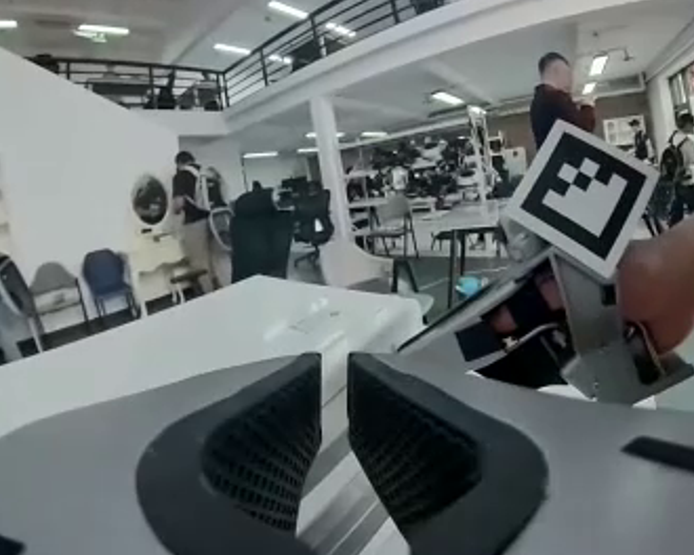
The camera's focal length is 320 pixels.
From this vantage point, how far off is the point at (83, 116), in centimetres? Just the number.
240.2
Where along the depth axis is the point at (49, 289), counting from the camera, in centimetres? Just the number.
236.4
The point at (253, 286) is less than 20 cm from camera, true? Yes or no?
no
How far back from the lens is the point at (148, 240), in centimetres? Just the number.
311.3
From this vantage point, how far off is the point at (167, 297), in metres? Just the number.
3.422
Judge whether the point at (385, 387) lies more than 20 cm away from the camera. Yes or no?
no
